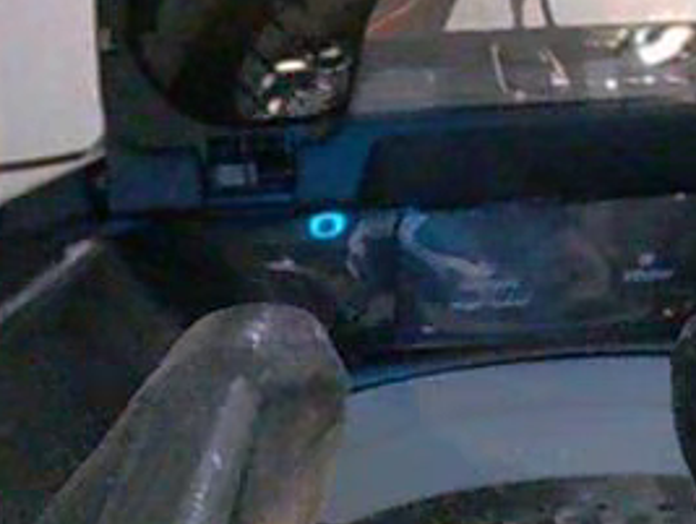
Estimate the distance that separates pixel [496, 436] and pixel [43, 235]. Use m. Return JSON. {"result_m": 0.334}
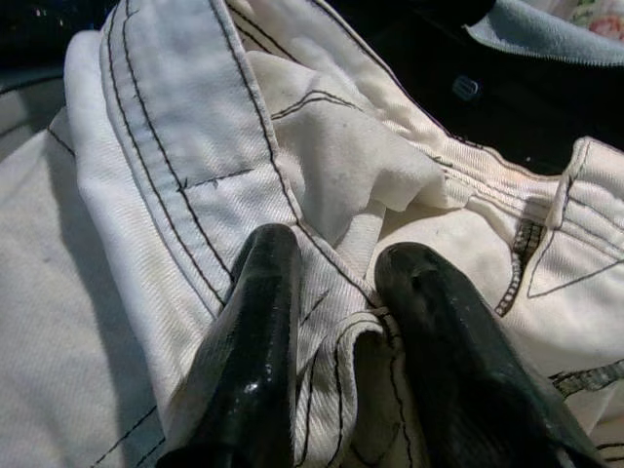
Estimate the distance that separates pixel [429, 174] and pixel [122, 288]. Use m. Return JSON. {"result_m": 0.085}
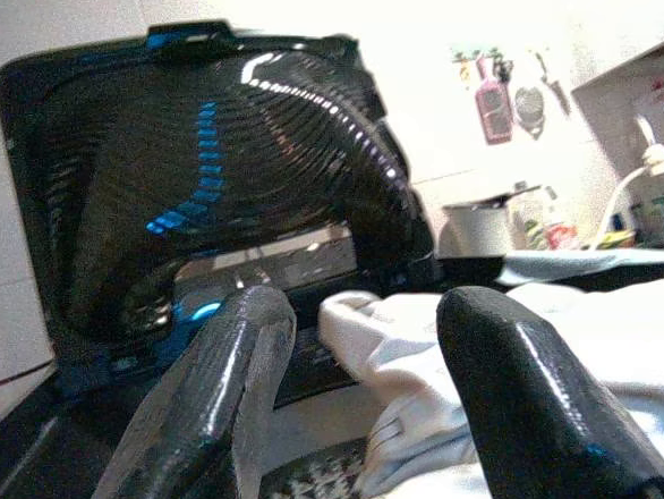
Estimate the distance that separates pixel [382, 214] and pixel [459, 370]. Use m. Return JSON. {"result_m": 0.548}
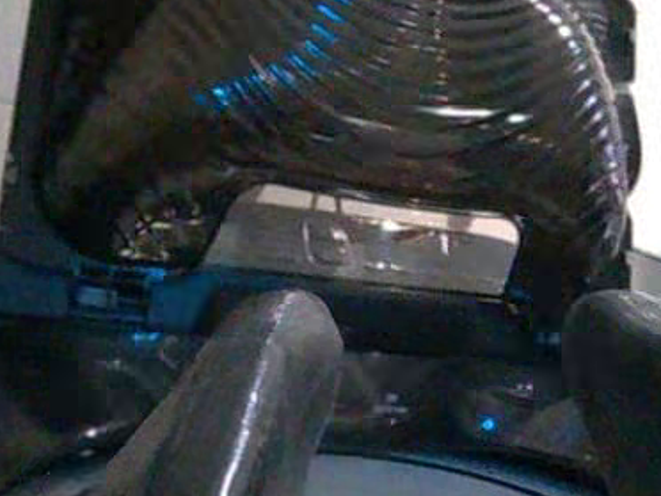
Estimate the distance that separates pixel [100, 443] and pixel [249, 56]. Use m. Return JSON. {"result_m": 0.307}
